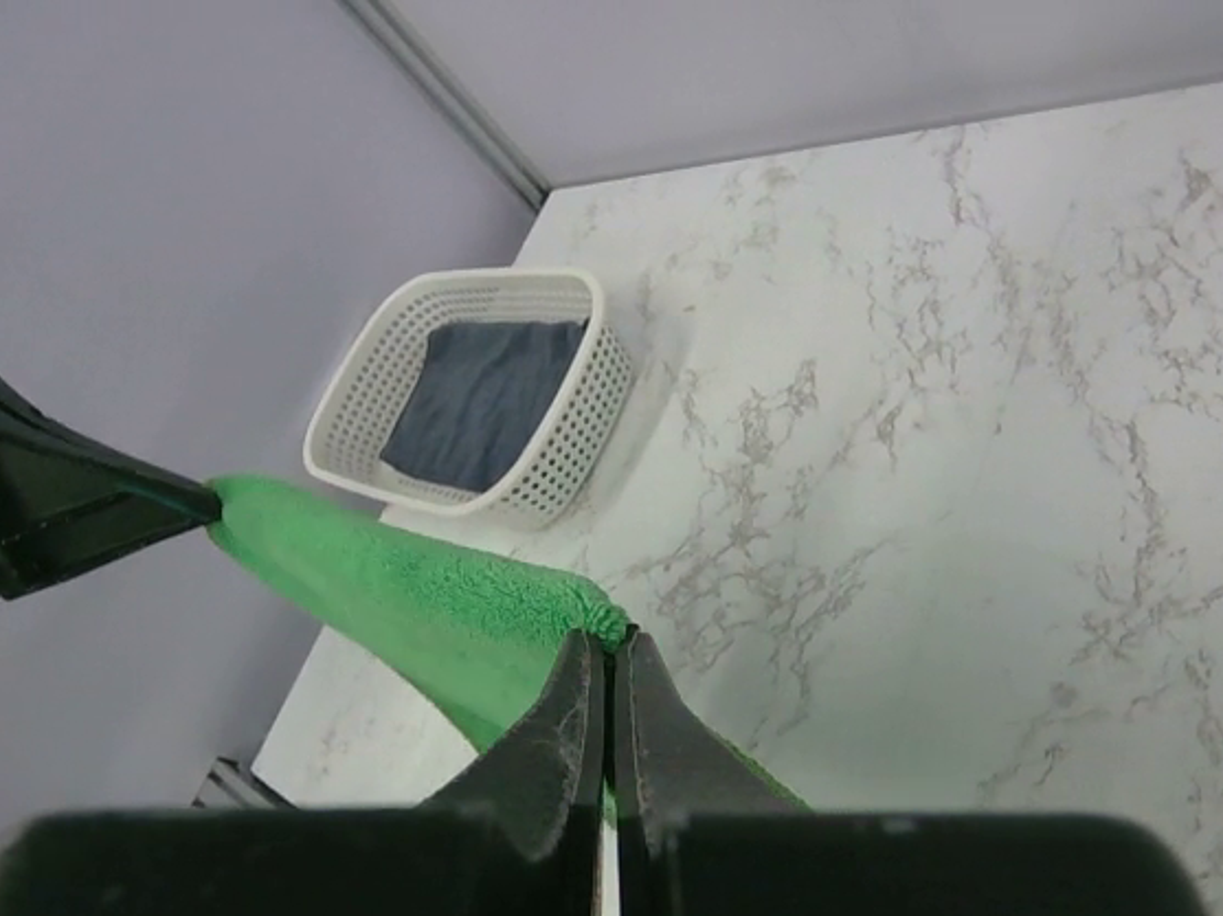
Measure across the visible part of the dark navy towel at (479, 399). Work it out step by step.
Real size ≈ 17.7 cm
Endpoints: (445, 484), (512, 321)
Apparent size = √((512 − 445)² + (484 − 321)²) = 176 px
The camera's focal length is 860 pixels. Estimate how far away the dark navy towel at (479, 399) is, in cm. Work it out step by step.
Depth = focal length × real size ÷ apparent size = 860 × 17.7 ÷ 176 = 86.5 cm
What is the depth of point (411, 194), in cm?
93.2
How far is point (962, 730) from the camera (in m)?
0.466
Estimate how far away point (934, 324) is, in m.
0.595
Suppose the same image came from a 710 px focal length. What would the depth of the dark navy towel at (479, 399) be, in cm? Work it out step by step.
Depth = focal length × real size ÷ apparent size = 710 × 17.7 ÷ 176 = 71.4 cm
